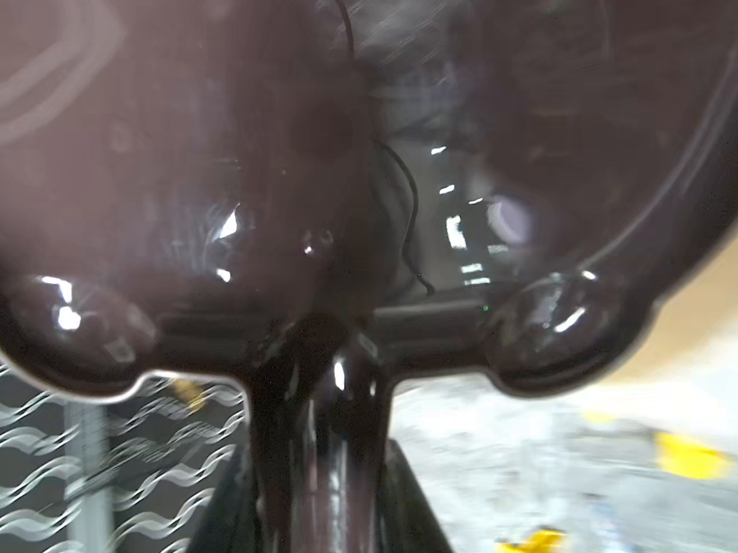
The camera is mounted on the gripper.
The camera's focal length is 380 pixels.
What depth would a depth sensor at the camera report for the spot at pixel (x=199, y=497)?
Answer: 49.2 centimetres
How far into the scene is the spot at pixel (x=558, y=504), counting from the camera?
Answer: 42.3 centimetres
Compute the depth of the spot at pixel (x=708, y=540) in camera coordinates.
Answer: 34.3 centimetres
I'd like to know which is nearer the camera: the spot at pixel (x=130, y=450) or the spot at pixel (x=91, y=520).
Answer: the spot at pixel (x=91, y=520)
